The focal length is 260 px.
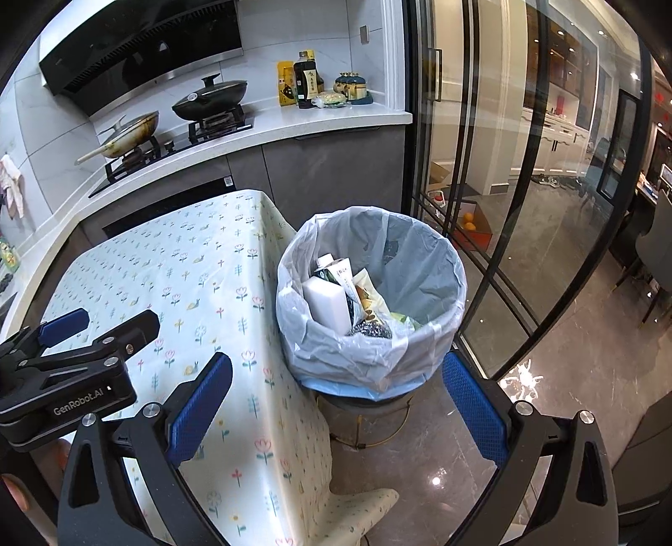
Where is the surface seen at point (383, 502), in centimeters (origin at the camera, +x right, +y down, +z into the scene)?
(8.1, 39.1, 33.6)

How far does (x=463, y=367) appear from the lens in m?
0.091

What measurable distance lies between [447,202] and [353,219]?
575mm

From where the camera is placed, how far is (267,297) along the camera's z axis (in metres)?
0.334

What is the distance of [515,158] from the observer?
18.56 inches

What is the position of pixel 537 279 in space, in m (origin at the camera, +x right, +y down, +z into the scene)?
(0.514, -0.008, 0.526)

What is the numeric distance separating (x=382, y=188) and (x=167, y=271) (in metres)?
0.831

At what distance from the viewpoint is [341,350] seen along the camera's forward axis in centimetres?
25.6

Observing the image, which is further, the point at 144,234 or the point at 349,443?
the point at 349,443

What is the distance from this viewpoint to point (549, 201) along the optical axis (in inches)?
16.47

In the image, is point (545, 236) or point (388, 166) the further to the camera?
point (388, 166)

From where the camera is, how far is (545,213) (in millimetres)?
443

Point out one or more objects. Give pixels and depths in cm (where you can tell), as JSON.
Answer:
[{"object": "round bin", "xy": [424, 273], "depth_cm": 43.0}, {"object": "floor", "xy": [567, 378]}, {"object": "printed wrapper", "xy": [366, 298]}, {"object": "white carton", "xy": [330, 300], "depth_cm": 37.7}]

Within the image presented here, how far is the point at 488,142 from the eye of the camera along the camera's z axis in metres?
0.540

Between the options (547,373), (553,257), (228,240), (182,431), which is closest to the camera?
(182,431)

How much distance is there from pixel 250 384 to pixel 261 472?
0.091 meters

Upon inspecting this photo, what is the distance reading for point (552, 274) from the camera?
0.468m

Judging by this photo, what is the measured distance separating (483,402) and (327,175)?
0.905 meters
